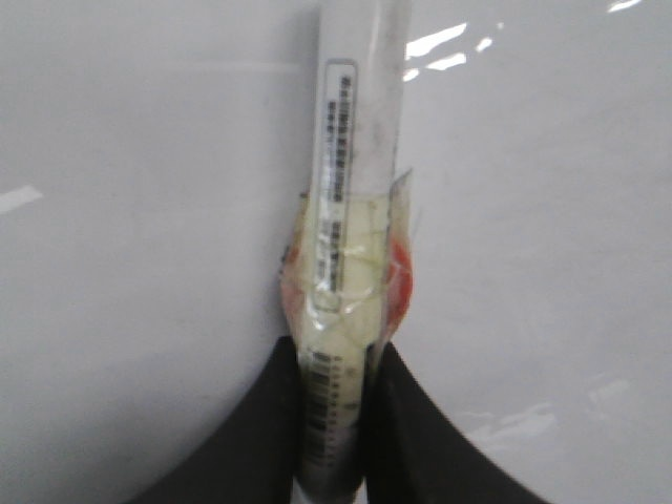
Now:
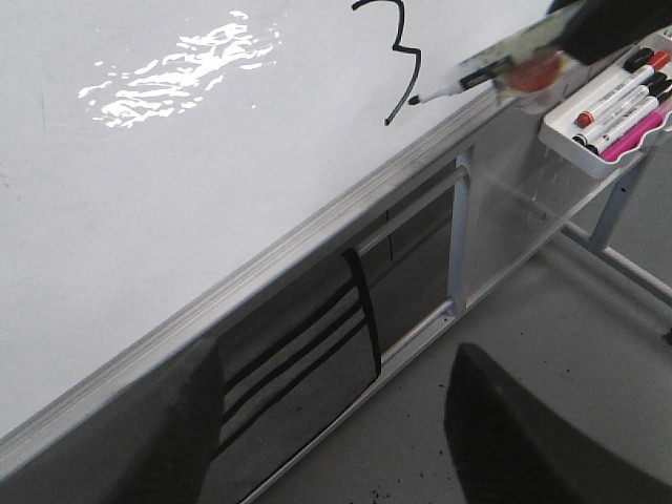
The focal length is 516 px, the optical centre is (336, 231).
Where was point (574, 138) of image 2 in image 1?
out of view
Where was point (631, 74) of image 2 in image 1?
out of view
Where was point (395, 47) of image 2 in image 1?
out of view
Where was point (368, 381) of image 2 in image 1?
out of view
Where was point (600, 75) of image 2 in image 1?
out of view
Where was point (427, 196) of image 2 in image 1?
out of view
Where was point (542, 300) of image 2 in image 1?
out of view
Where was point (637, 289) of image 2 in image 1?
out of view
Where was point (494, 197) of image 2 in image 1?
out of view
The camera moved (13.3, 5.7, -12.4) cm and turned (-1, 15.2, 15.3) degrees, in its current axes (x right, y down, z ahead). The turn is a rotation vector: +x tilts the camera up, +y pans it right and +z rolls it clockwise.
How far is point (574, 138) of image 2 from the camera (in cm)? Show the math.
Same point in image 1: out of view, so can't triangulate
Estimated depth ≈ 52.1 cm
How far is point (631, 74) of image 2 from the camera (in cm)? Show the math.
Same point in image 1: out of view, so can't triangulate
Estimated depth ≈ 56.4 cm
